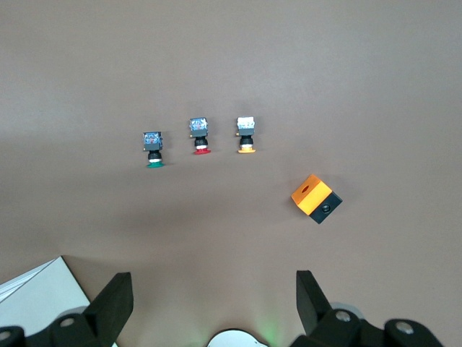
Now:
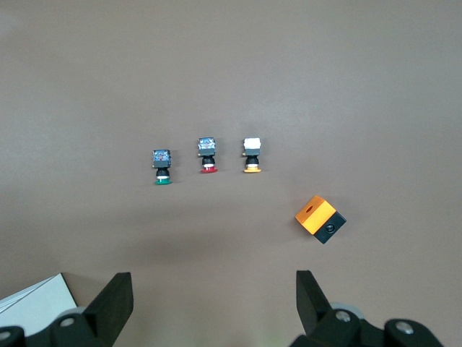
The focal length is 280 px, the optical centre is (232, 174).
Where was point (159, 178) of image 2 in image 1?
[151, 162]
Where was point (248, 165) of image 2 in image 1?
[242, 146]
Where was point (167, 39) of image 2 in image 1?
[150, 9]
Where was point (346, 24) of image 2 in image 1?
out of view
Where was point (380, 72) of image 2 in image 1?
[383, 41]
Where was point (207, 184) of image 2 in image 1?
[201, 166]
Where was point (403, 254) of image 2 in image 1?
[399, 230]
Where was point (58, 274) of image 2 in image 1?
[59, 257]
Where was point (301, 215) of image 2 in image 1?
[297, 194]
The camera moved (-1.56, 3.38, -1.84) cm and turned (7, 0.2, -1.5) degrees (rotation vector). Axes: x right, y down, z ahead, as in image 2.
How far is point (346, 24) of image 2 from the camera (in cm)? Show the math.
Match in image 1: out of view, so can't triangulate
Depth ≈ 61.9 cm
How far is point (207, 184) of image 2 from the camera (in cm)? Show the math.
Match in image 1: (201, 166)
Lens distortion: small
Without the rotation = (201, 166) rotated by (-7, -0.2, 1.5) degrees = (200, 199)
Shift in y = 199 - 184 = 15 px
Pixels from centre = 199 - 174 = 25 px
Depth = (focal length * move down - pixels from centre * move ahead) / shift = (280 * 3.38 - 25 * (-1.84)) / 15 = (946.4 - (-46)) / 15 = 992.4 / 15 = 66.2 cm
